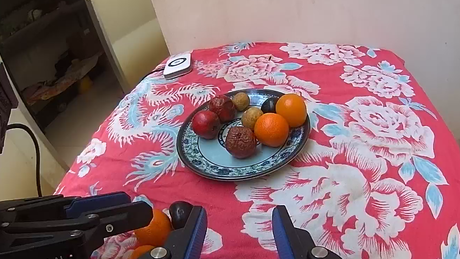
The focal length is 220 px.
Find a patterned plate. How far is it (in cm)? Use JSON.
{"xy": [208, 158], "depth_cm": 22.6}
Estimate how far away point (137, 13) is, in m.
1.288
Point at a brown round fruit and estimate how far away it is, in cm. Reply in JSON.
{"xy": [241, 142], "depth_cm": 20.0}
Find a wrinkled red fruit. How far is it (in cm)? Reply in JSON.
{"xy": [205, 121], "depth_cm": 23.0}
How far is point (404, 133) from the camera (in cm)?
20.1
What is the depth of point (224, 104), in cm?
24.4
